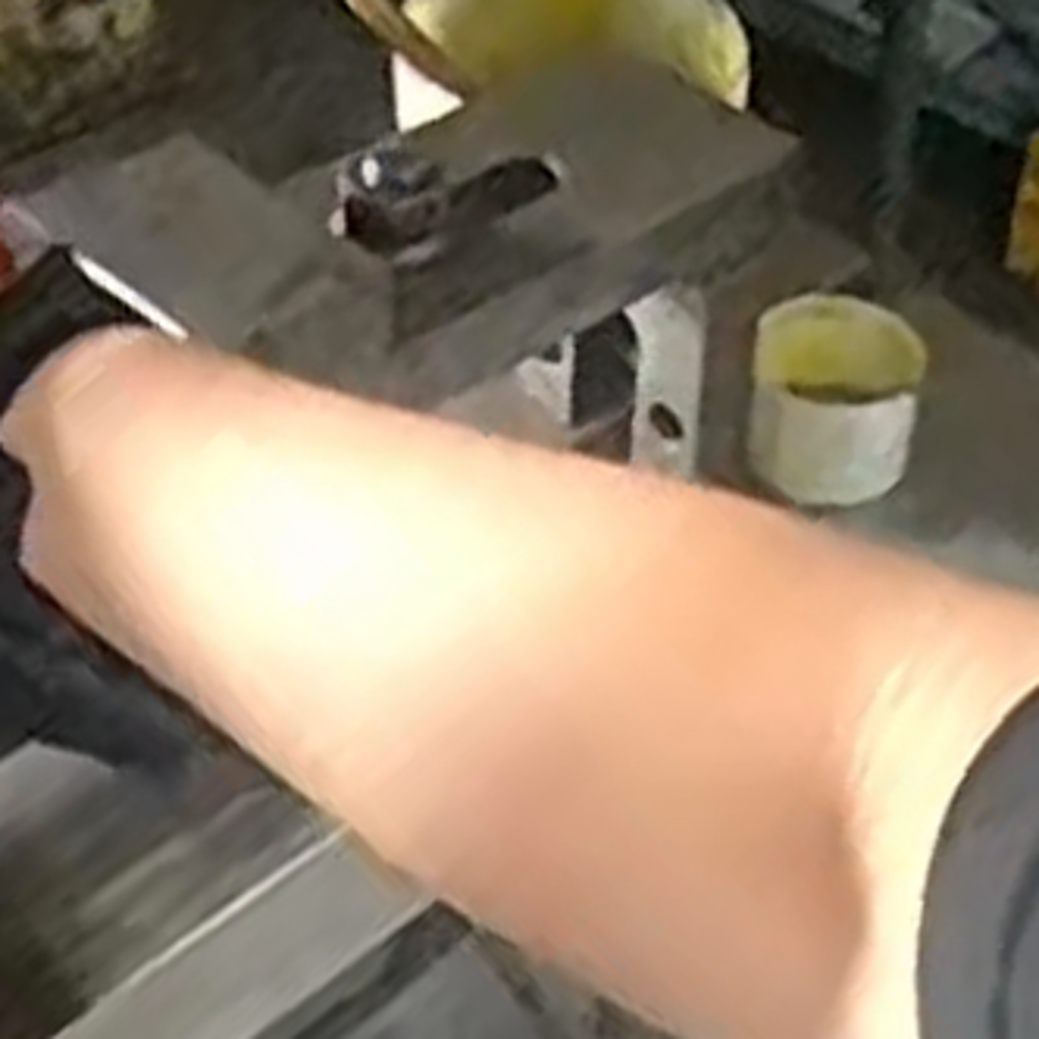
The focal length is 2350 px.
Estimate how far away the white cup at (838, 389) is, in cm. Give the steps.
Endpoints: (837, 292), (837, 512)
Physical size: about 8.2 cm
Size in the image = 512 - 292 = 220 px
Distance = focal length * physical size / size in the image = 2350 * 8.2 / 220 = 87.6 cm
